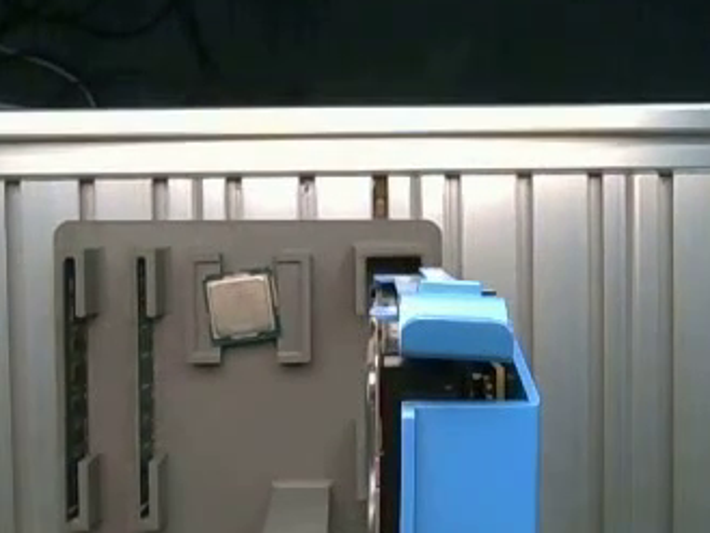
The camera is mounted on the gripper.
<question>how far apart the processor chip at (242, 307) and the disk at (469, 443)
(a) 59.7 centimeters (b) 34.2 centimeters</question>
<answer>b</answer>
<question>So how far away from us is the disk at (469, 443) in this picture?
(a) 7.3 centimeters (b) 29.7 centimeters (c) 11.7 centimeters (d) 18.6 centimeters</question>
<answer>c</answer>
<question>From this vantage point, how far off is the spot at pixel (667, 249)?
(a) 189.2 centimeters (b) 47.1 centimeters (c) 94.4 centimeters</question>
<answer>b</answer>
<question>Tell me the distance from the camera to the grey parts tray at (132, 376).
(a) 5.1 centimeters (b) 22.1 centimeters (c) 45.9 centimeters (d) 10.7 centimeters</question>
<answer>c</answer>
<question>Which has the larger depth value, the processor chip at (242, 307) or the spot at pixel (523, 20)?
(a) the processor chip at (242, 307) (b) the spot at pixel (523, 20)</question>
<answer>b</answer>
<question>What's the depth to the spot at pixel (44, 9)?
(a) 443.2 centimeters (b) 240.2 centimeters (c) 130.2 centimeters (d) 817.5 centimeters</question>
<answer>c</answer>
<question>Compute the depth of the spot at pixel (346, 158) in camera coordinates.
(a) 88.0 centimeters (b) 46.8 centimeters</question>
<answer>b</answer>
